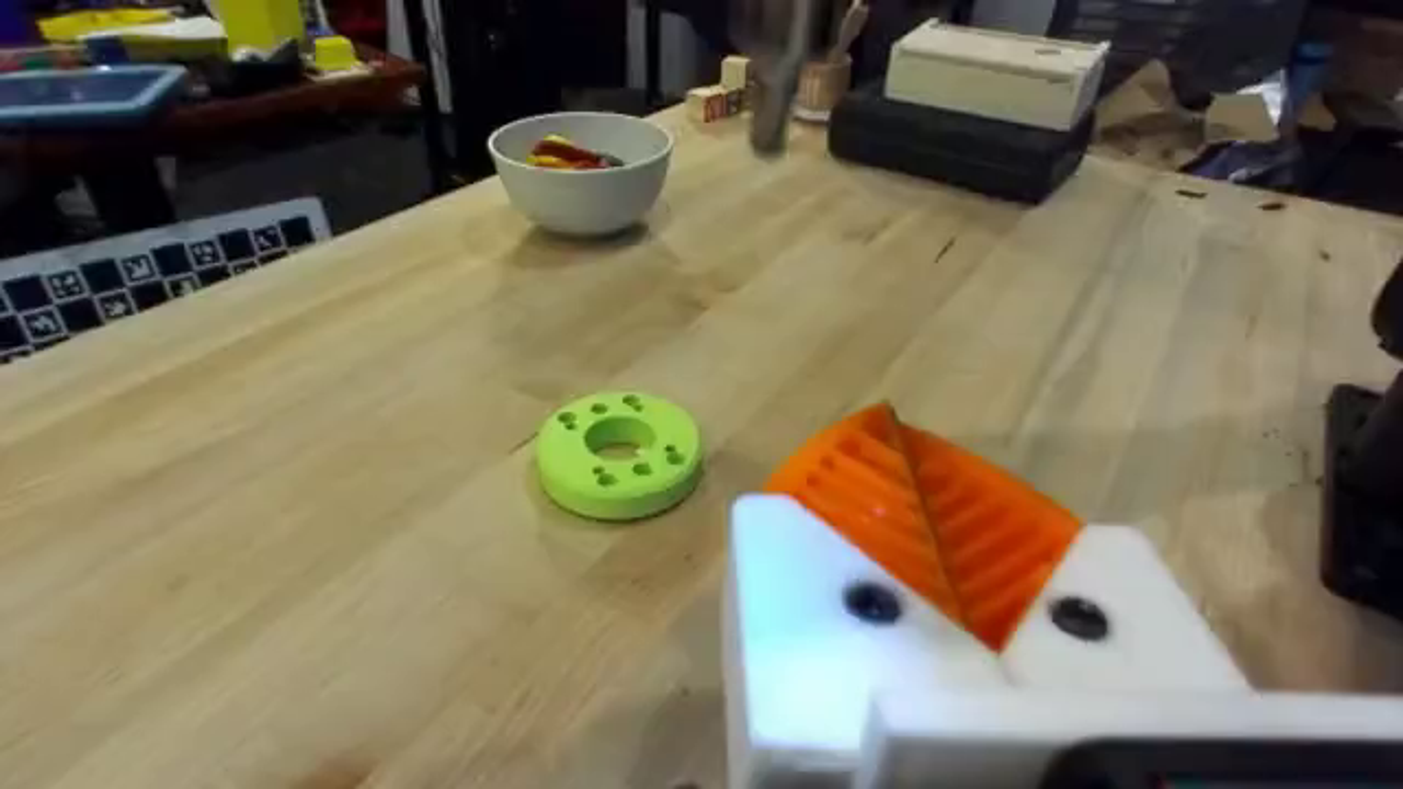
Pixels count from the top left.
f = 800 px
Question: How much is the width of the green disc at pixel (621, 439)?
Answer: About 8.4 cm.

